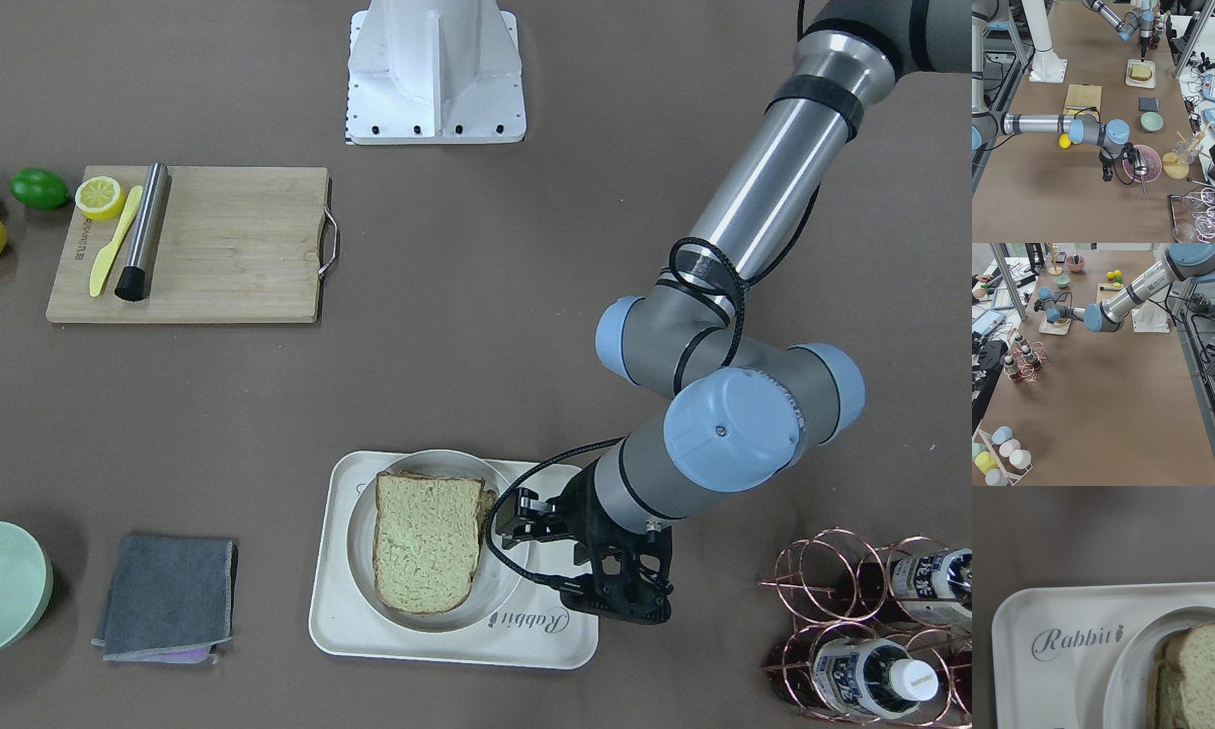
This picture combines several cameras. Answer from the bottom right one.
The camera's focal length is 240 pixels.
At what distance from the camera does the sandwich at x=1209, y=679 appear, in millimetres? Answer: 202 mm
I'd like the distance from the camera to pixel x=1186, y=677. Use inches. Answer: 7.8 in
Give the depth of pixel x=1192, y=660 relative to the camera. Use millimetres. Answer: 201 mm
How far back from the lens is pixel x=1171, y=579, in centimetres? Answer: 26.0 cm
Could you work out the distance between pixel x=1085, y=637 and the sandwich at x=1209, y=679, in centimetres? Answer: 11.5 cm
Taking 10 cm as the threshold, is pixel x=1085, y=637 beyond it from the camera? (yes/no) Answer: yes
